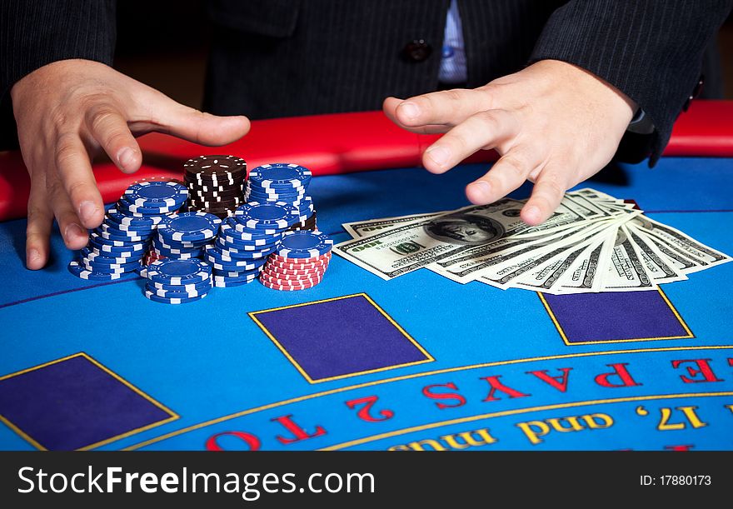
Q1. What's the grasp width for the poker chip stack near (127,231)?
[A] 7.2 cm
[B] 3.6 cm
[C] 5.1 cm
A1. [B] 3.6 cm

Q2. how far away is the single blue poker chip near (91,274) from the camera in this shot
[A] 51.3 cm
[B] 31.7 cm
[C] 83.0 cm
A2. [C] 83.0 cm

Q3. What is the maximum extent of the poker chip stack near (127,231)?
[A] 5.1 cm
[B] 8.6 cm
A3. [B] 8.6 cm

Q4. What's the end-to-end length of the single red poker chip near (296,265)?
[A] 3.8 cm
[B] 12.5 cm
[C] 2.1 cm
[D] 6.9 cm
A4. [A] 3.8 cm

